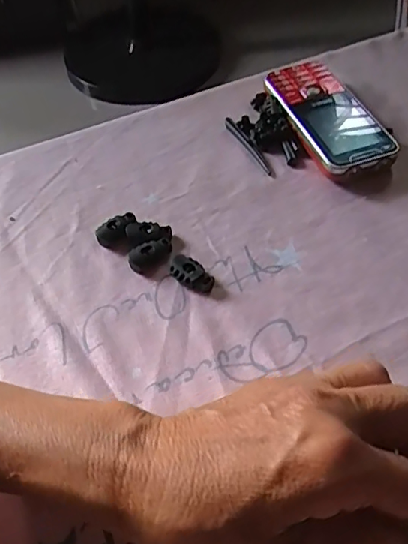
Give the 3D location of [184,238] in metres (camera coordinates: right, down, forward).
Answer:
(-0.013, -0.021, 0.336)

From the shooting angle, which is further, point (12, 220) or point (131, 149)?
point (131, 149)

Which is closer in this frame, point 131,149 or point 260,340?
point 260,340

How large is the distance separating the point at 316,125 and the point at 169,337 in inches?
7.69

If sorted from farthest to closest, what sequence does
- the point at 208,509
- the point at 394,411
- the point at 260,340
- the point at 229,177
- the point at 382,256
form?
1. the point at 229,177
2. the point at 382,256
3. the point at 260,340
4. the point at 394,411
5. the point at 208,509

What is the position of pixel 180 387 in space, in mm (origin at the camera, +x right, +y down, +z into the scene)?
(-13, 62, 273)

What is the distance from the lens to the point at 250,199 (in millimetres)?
356

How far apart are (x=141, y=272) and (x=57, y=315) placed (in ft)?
0.186

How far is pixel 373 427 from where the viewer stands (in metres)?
0.206

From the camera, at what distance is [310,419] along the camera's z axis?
0.194 metres

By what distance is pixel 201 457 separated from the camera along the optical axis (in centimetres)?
19.5

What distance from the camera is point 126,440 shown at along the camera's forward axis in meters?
0.204

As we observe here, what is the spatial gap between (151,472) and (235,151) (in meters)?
0.255

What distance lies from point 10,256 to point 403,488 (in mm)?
259

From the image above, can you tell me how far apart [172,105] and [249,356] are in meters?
0.231

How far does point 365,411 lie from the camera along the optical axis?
0.686 feet

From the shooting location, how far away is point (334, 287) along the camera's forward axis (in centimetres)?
31.0

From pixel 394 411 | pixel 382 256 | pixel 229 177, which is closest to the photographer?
pixel 394 411

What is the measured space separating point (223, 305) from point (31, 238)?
13.7 cm

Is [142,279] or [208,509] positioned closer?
[208,509]

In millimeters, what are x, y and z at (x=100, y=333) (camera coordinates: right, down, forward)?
(-60, 35, 295)

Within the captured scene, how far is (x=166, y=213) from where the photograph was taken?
1.140 feet

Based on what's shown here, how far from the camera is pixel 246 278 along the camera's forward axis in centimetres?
31.5
